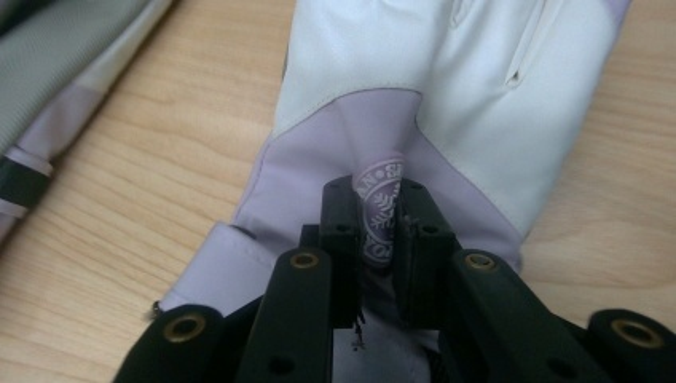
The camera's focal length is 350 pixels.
Find the depth of the spot at pixel [416, 216]. In cm, please. No need to be exact.
~8 cm.

Of the spot at pixel [275, 43] and the spot at pixel [80, 343], which is a longer way from the camera?
The spot at pixel [275, 43].

Could you estimate how far the spot at pixel [150, 308] is from the camera? In cm, please. No need to be exact.
~14 cm.

How far is the spot at pixel [150, 308] to the spot at pixel [507, 83]? In cm, please. No need to be exact.
~15 cm.

Need depth of the spot at pixel [558, 75] from the camera. In cm, please. No need to be exact.
~10 cm.

Estimate the distance between the camera and the spot at pixel [507, 83]. In cm, please. No need to be exact.
~11 cm.

Find the distance between the spot at pixel [549, 110] and the camera. In cm, please. No need to be exact.
~10 cm.

